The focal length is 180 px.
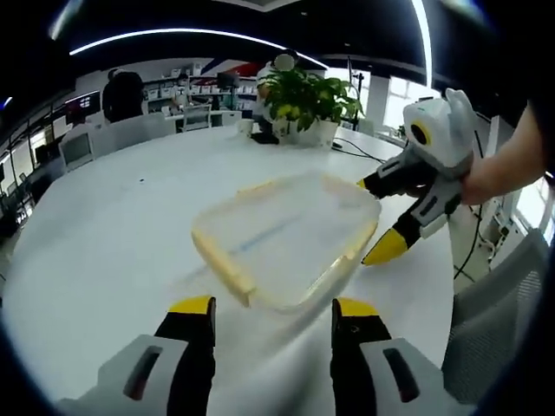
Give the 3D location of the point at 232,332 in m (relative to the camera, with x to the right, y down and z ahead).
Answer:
(-0.034, 0.096, 0.125)

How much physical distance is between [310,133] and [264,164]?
0.939 ft

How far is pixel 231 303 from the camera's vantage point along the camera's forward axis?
147 millimetres

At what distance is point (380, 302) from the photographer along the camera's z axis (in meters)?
0.151

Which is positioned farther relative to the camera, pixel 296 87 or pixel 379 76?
pixel 379 76

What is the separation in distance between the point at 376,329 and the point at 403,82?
6.337m

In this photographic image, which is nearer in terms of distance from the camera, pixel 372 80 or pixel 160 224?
pixel 160 224

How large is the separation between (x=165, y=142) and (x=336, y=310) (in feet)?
2.776

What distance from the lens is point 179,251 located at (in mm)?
190

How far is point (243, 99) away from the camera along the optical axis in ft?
15.428

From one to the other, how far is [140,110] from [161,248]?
2.373 meters

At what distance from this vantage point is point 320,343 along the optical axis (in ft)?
0.395

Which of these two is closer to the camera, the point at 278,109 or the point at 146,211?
the point at 146,211

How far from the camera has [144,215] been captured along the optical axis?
0.778 feet

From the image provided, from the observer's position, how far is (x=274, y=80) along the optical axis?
52.7 cm

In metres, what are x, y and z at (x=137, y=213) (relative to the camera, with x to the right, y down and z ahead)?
(-0.224, -0.001, 0.239)

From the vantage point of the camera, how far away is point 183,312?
0.078 m

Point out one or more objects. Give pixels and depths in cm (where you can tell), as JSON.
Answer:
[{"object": "clear plastic food container", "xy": [283, 237]}, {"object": "white bench", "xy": [96, 250]}, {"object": "potted plant", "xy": [303, 104], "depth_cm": 54.0}]
